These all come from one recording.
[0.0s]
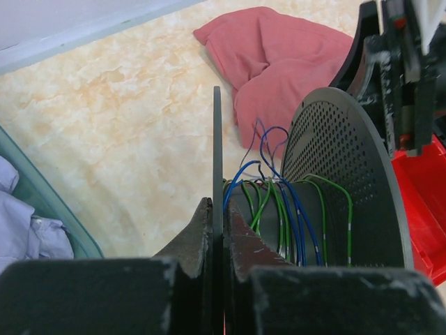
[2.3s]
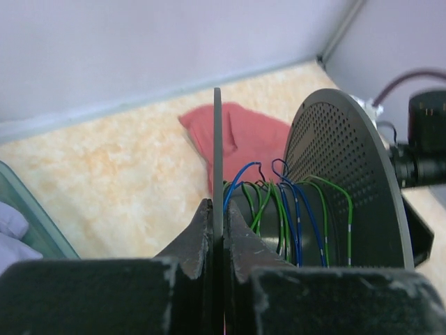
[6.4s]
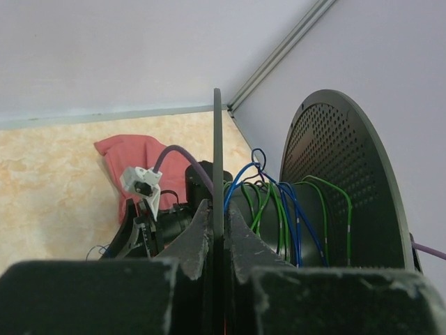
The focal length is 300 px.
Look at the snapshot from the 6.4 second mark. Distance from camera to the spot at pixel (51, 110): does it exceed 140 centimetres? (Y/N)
N.
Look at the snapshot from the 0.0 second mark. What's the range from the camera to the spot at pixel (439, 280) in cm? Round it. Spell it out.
Thirty-nine centimetres.
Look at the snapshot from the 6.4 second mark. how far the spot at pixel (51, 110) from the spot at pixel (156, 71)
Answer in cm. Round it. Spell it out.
Twenty-five centimetres.
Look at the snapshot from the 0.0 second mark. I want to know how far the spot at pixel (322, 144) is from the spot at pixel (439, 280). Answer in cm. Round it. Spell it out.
Thirty-five centimetres.
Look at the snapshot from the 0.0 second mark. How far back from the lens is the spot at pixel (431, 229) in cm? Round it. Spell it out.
Forty-five centimetres.
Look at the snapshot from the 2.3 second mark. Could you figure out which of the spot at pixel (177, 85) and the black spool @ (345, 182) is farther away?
The spot at pixel (177, 85).
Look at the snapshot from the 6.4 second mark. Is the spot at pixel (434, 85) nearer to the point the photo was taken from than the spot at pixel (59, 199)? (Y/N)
N.
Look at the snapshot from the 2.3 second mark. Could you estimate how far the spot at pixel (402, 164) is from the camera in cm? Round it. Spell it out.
Thirty-seven centimetres.
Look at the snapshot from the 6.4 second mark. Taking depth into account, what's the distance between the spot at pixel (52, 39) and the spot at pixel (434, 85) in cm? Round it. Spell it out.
Eighty centimetres.
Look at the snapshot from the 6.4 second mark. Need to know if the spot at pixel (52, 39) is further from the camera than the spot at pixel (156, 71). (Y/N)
N.
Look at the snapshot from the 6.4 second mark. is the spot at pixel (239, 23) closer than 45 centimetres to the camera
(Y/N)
N.
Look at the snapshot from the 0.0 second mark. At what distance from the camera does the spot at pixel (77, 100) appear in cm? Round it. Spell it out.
Forty-seven centimetres.
